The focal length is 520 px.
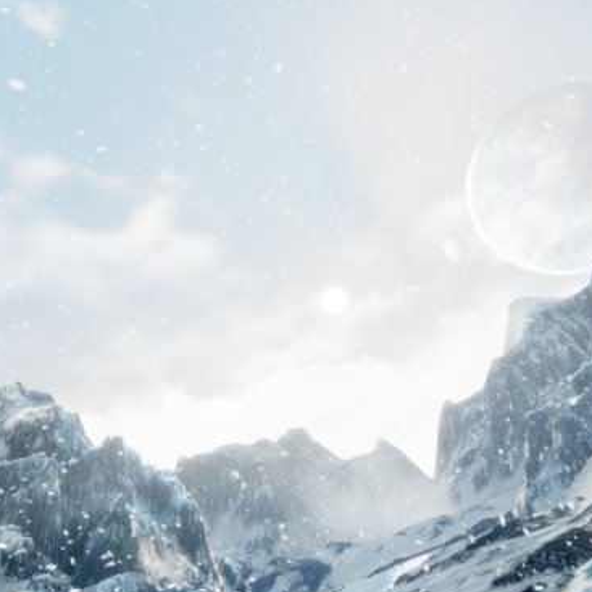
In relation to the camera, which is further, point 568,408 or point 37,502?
point 568,408

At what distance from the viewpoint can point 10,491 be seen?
3536 centimetres

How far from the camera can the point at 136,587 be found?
2005 centimetres

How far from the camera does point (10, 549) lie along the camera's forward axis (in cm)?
3036

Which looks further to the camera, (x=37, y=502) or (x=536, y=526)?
(x=37, y=502)

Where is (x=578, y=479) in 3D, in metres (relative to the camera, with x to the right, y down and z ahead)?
(21.74, 13.79, 38.41)

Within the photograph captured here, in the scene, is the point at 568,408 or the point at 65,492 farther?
the point at 568,408

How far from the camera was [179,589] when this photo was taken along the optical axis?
2098 centimetres

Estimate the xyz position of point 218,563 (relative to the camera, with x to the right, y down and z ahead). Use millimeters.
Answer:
(-4517, 17344, 38538)

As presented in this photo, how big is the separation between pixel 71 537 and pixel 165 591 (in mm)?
15527

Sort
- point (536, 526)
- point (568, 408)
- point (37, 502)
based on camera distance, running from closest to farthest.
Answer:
point (536, 526) < point (37, 502) < point (568, 408)

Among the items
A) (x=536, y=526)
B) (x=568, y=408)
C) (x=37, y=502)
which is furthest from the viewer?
(x=568, y=408)

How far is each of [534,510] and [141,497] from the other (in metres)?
28.2

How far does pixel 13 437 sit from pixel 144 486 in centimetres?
919

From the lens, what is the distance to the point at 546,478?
41.0 metres

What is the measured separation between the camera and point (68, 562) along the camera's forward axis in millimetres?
32801

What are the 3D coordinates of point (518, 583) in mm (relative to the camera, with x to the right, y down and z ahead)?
(8854, 10971, 20534)

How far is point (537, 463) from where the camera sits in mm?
43575

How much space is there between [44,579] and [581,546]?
949 inches

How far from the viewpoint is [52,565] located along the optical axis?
31.5 metres

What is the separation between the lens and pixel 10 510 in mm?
33631

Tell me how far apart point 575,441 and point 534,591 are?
91.4 ft

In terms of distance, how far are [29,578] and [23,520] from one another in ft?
15.2
